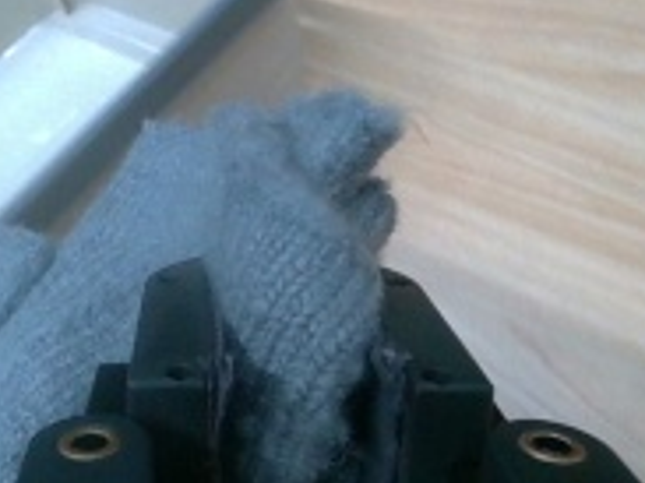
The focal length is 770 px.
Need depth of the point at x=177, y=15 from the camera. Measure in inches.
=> Approx. 14.0 in
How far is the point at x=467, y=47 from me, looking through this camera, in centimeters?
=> Approx. 33.8 cm
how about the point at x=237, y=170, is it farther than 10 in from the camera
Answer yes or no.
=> No
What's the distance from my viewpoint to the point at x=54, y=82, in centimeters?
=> Approx. 36.5 cm
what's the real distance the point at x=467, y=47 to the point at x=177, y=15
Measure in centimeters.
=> Approx. 12.9 cm
